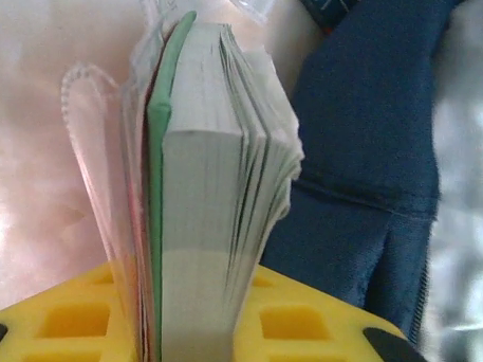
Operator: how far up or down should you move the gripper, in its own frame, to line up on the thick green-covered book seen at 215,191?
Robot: 4.3 cm up
